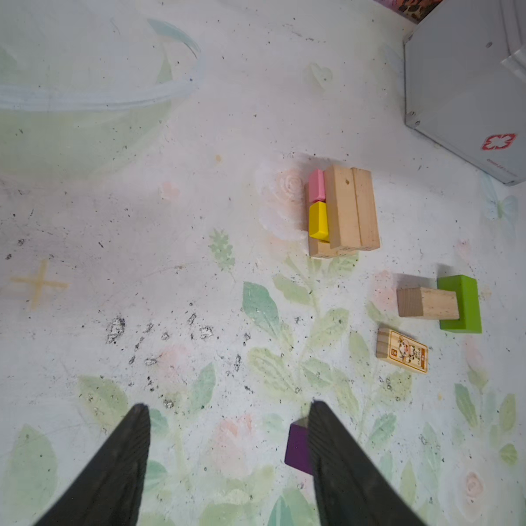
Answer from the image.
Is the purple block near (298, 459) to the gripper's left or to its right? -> right
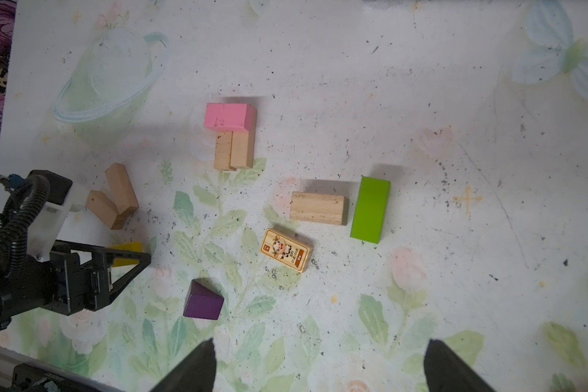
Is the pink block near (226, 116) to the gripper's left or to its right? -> left
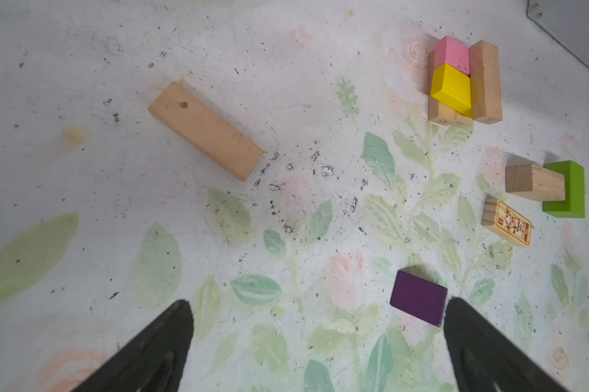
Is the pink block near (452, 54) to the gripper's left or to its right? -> right
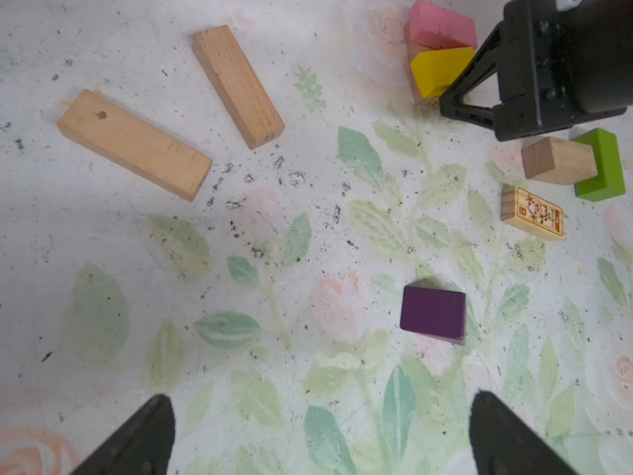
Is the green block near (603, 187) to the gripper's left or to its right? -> right
